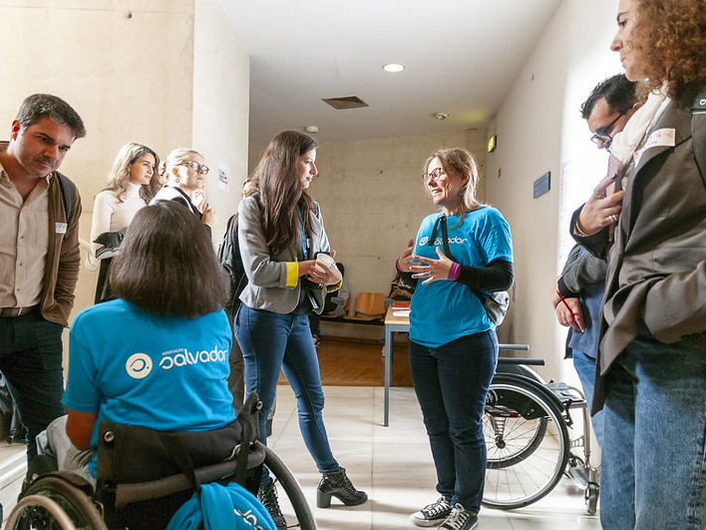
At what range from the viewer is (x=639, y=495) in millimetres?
931

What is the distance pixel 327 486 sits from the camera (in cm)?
224

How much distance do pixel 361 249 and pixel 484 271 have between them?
6.34 m

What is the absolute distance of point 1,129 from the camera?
336cm

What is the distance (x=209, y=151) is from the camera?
384 cm

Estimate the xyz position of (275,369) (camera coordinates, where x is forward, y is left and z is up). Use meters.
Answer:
(1.97, 0.30, -0.40)

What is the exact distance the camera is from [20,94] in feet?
11.1

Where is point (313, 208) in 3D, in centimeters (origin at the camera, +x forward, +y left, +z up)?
(219, 17, 24)

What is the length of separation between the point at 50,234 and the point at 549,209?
326cm

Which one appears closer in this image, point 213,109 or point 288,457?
point 288,457

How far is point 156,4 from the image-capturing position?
3.44 metres

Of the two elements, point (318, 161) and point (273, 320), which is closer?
point (273, 320)

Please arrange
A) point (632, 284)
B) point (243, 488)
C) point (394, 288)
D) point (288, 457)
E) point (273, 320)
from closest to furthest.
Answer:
point (632, 284) < point (243, 488) < point (273, 320) < point (288, 457) < point (394, 288)

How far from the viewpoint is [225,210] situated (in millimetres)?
4261

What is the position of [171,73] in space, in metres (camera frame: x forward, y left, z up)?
(3.46, 1.22, 1.28)

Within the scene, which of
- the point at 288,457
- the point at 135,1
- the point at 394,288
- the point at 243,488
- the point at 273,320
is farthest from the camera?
the point at 394,288

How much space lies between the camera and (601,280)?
155 centimetres

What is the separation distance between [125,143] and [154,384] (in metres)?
2.85

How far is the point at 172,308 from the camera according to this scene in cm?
113

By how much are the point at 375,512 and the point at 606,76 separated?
2440mm

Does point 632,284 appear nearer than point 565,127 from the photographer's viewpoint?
Yes

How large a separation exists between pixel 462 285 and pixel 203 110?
101 inches

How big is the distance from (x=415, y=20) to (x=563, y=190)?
182 cm
